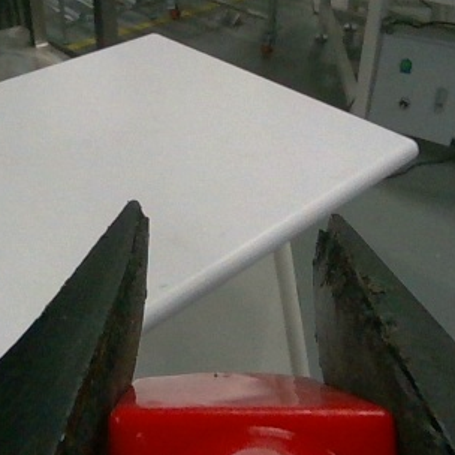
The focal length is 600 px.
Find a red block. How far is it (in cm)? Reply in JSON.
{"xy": [250, 433], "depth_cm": 6.6}
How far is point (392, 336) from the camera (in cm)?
7.1
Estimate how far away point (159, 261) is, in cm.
51.2
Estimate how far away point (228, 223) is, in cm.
55.7
